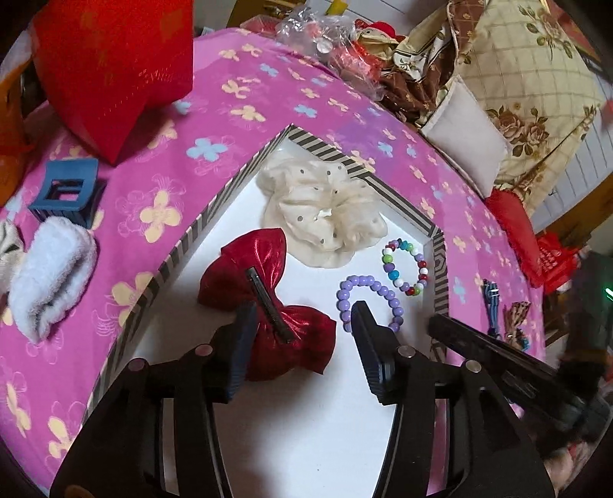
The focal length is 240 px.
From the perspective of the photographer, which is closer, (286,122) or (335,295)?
(335,295)

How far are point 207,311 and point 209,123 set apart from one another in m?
0.21

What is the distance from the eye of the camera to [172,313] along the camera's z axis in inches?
5.16

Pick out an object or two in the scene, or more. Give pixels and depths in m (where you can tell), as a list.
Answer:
- multicolour bead bracelet [406,264]
- red bow hair clip [268,307]: 0.147 m
- purple bead bracelet [369,282]
- cream scrunchie [321,207]: 0.191 m
- brown hair tie [517,318]
- red bag [115,69]

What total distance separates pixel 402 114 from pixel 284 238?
74.4 centimetres

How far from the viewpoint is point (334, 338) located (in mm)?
163

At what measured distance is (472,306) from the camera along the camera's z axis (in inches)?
11.49

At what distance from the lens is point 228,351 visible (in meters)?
0.08

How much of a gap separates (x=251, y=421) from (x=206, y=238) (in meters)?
0.13

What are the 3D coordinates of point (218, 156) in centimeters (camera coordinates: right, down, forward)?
(-8.3, -9.3, 21.0)

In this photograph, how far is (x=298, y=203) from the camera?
7.35 inches

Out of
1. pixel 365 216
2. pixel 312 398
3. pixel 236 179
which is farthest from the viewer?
pixel 365 216

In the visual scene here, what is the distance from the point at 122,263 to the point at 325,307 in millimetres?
157

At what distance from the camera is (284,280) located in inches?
7.05

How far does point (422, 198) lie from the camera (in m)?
0.35

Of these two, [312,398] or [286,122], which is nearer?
[312,398]

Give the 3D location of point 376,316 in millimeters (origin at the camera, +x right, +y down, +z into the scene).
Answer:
(66, 60, 199)

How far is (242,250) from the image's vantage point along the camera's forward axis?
154 millimetres
